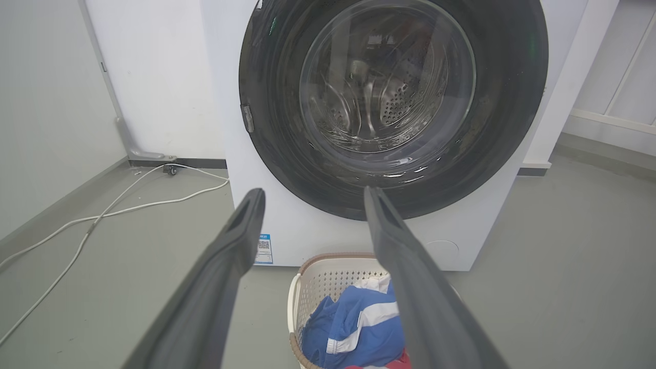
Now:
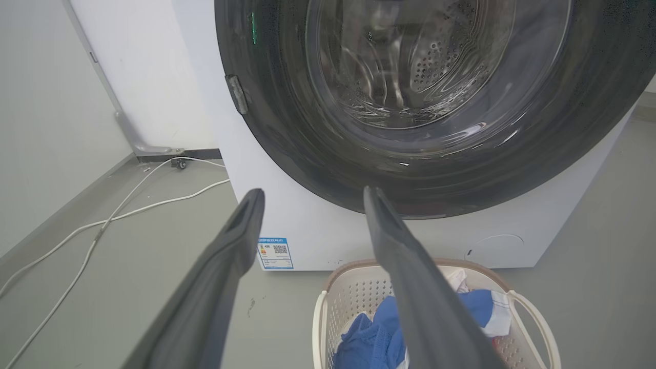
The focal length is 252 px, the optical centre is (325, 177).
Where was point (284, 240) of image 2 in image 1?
[268, 236]
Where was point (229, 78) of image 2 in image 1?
[244, 106]
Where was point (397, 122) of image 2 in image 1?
[367, 147]
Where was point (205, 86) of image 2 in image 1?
[222, 109]
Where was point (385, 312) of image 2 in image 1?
[346, 297]
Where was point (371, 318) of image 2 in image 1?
[334, 301]
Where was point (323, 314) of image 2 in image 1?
[297, 292]
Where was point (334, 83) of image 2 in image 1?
[318, 116]
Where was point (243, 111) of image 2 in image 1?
[250, 131]
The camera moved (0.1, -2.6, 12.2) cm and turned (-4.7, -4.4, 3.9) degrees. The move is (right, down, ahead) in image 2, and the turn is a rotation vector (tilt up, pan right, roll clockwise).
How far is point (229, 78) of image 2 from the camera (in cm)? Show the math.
In image 1: (244, 106)
Lens distortion: small
Without the rotation = (244, 106) rotated by (4.7, 4.4, -3.9) degrees = (258, 90)
Shift in x = 258 - 229 = 29 px
Pixels from centre = 258 - 325 = -67 px
Depth = (focal length · move right - pixels from centre · move ahead) / shift = (252 · 0.1 - (-67) · 12.2) / 29 = (25.2 - (-817.4)) / 29 = 842.6 / 29 = 29.1 cm
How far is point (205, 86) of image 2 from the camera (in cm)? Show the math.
In image 1: (222, 109)
Lens distortion: small
Without the rotation = (222, 109) rotated by (4.7, 4.4, -3.9) degrees = (237, 95)
Shift in x = 237 - 205 = 32 px
Pixels from centre = 237 - 325 = -88 px
Depth = (focal length · move right - pixels from centre · move ahead) / shift = (252 · 0.1 - (-88) · 12.2) / 32 = (25.2 - (-1073.6)) / 32 = 1098.8 / 32 = 34.3 cm
